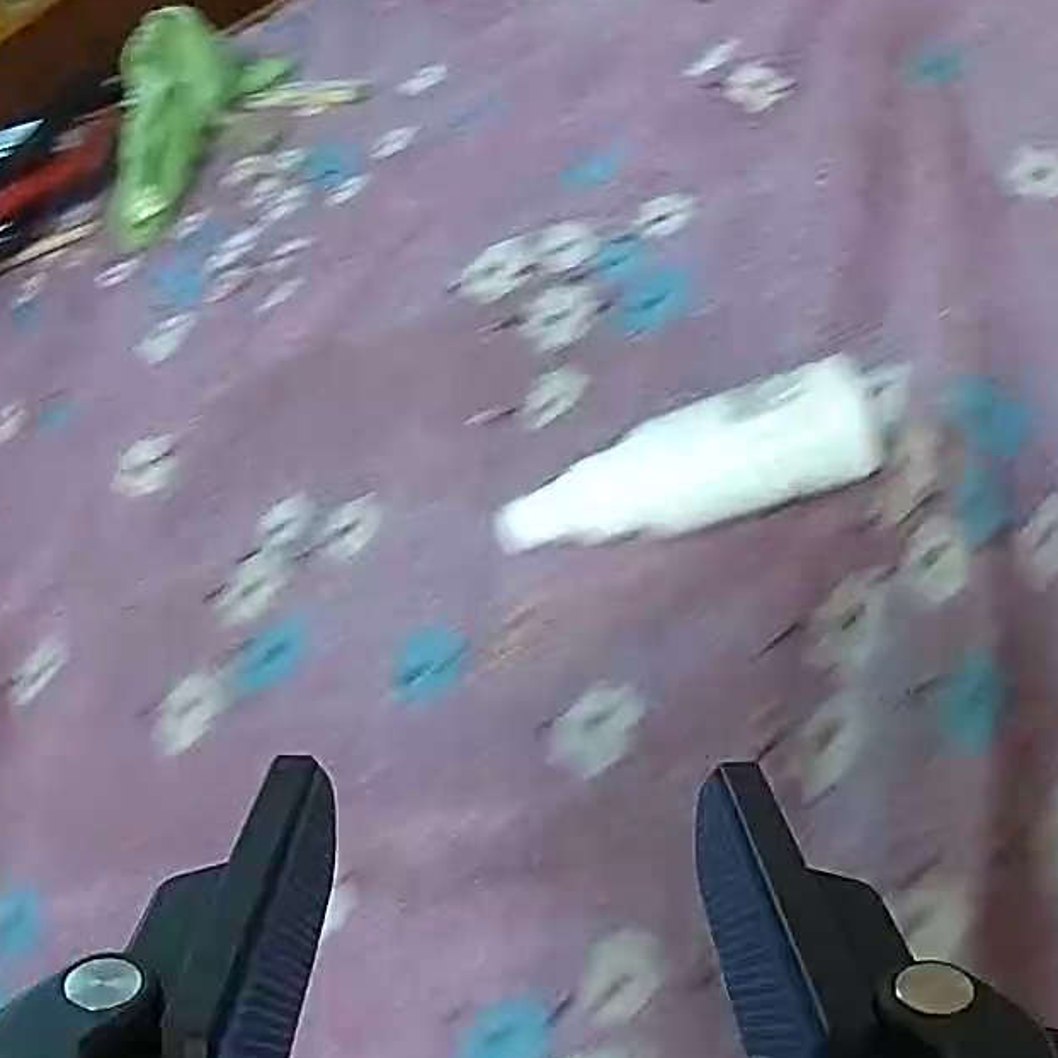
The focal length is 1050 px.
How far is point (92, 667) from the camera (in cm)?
33.0
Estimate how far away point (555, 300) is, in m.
0.343
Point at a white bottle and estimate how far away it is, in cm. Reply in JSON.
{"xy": [701, 473], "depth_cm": 24.8}
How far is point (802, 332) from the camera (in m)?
0.288
